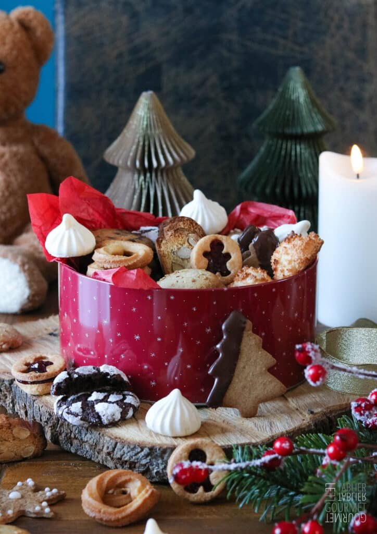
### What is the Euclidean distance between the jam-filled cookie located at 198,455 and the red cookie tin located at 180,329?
Just about 9.3 cm.

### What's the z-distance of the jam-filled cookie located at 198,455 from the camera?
Close to 71.7 cm.

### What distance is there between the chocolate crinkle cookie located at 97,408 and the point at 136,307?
I'd say 7.4 cm.

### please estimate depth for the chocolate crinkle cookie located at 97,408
The depth is 75.1 cm.

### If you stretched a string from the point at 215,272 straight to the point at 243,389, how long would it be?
9.7 cm or so.

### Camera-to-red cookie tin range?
Approximately 76.6 cm.

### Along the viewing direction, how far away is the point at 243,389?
Close to 76.6 cm.

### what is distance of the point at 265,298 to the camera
It's 77.5 cm away.

